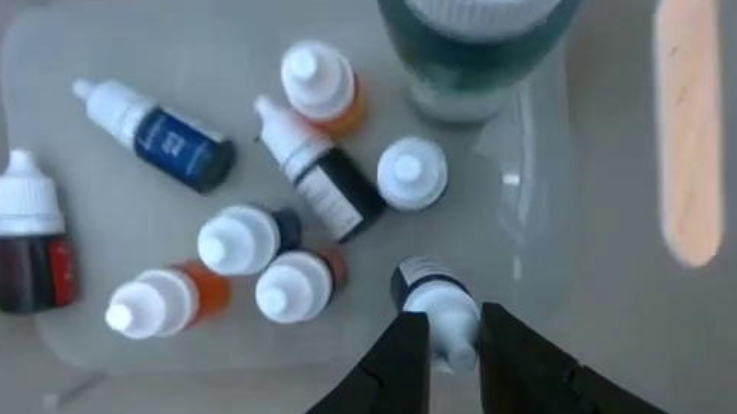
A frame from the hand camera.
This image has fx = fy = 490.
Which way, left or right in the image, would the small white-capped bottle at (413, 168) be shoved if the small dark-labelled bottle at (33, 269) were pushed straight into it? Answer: Right.
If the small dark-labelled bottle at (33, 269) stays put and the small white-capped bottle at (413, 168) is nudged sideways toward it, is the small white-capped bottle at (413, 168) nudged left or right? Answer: Left.
